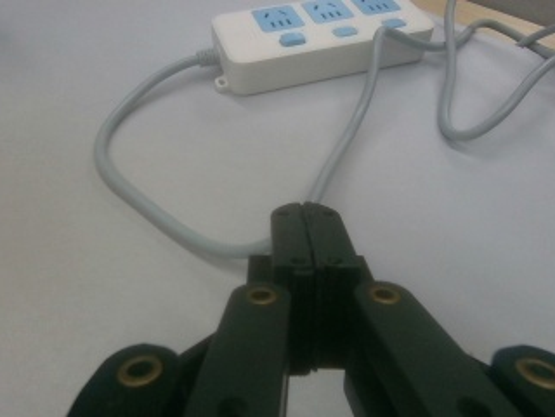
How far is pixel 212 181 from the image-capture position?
233 millimetres

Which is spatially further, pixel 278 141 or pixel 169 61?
pixel 169 61

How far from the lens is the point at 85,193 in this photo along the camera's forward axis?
226mm

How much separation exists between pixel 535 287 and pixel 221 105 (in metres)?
0.23

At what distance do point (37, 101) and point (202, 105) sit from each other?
0.405ft

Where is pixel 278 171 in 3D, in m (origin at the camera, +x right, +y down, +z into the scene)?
(0.000, -0.024, 0.240)

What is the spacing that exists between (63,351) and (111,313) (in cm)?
2.6

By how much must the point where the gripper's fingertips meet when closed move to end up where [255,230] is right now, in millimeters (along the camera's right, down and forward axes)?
(-18, 6, 101)

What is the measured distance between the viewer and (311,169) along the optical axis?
241 mm

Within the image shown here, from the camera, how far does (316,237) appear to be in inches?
3.72

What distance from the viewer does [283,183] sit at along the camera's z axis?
0.766 ft

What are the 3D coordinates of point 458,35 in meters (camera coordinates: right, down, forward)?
(0.158, -0.150, 0.330)

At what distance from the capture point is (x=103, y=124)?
0.26 m

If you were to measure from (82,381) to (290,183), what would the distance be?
149 mm

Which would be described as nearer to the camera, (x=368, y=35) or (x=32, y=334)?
(x=32, y=334)

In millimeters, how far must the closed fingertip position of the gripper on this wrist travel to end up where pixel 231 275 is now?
94

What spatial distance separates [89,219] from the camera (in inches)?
8.44

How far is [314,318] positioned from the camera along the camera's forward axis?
81 millimetres

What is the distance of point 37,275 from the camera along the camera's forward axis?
193mm

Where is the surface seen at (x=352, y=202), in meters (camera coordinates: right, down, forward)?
(0.045, -0.004, 0.227)

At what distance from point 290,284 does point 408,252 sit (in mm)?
144

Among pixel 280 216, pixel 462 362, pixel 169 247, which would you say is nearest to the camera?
pixel 462 362

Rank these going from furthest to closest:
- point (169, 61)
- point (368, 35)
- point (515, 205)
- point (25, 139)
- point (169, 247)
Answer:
1. point (169, 61)
2. point (368, 35)
3. point (25, 139)
4. point (515, 205)
5. point (169, 247)

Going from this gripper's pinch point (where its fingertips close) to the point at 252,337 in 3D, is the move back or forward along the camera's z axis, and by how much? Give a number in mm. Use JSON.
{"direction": "back", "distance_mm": 52}

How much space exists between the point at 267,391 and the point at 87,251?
7.22 inches

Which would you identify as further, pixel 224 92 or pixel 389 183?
pixel 224 92

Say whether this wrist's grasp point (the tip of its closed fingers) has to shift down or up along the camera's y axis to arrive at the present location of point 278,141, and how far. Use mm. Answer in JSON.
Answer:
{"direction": "up", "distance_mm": 52}
